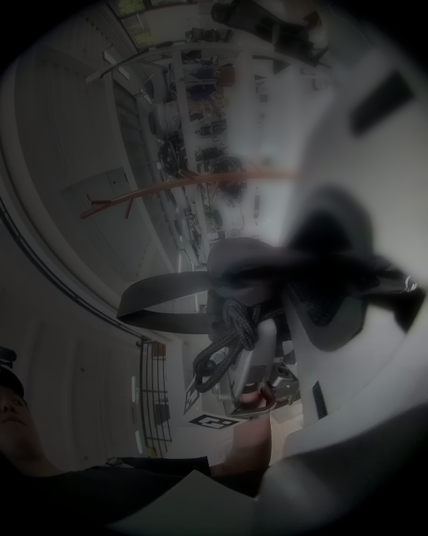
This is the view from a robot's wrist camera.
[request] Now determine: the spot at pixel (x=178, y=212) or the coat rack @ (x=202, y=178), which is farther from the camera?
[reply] The spot at pixel (x=178, y=212).
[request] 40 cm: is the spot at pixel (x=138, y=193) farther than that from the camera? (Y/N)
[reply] Y.
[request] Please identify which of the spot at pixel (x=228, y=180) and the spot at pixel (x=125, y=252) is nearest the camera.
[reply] The spot at pixel (x=228, y=180).
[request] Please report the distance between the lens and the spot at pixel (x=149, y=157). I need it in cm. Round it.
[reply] Roughly 102 cm.
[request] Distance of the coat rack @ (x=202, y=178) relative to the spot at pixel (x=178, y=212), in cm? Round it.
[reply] Roughly 78 cm.
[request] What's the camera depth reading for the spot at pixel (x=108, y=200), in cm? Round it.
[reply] Roughly 45 cm.
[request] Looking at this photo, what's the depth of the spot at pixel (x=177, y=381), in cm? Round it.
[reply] Roughly 273 cm.
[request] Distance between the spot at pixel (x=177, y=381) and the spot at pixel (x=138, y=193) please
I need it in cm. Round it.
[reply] Roughly 425 cm.
